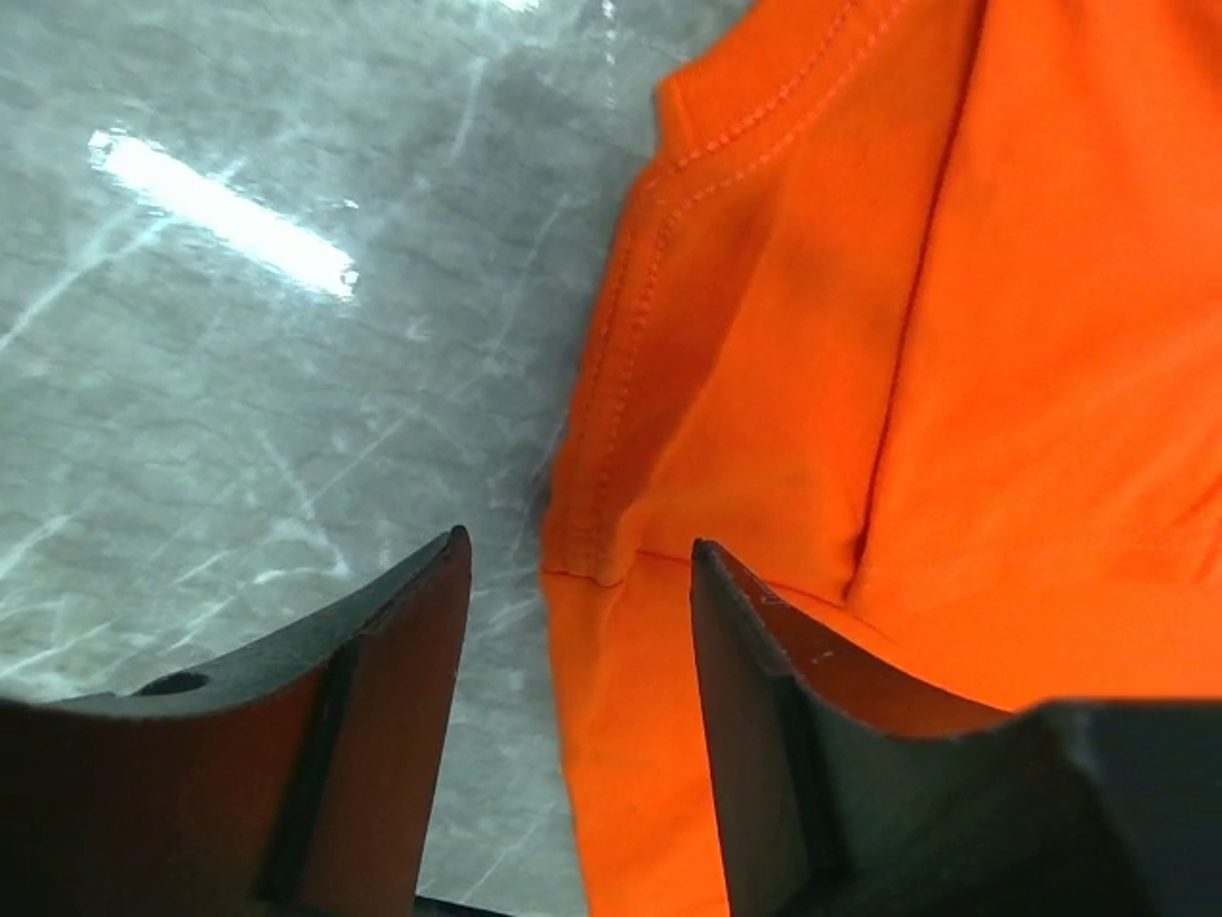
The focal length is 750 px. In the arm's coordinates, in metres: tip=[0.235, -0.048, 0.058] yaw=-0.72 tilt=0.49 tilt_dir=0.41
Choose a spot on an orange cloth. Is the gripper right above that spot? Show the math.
Orange cloth: pixel (905, 352)
Going straight down, the gripper lands at: (544, 449)
Error right in the image ~ 0.093 m
Error up in the image ~ 0.024 m
Image right, in the arm's axes = (cos(yaw), sin(yaw)) = (cos(-0.72), sin(-0.72)) = (0.752, -0.659)
Image up, in the arm's axes = (-sin(yaw), cos(yaw)) = (0.659, 0.752)
Move = error right * image right + error up * image up = 0.093 * (0.752, -0.659) + 0.024 * (0.659, 0.752) = (0.086, -0.043) m
New position = tip + move = (0.235, -0.048) + (0.086, -0.043) = (0.321, -0.091) m
Distance to move = sqrt(0.086**2 + (-0.043)**2) = 0.096 m
Lined up (within 0.02 m)? 0.096 >= 0.02, so no
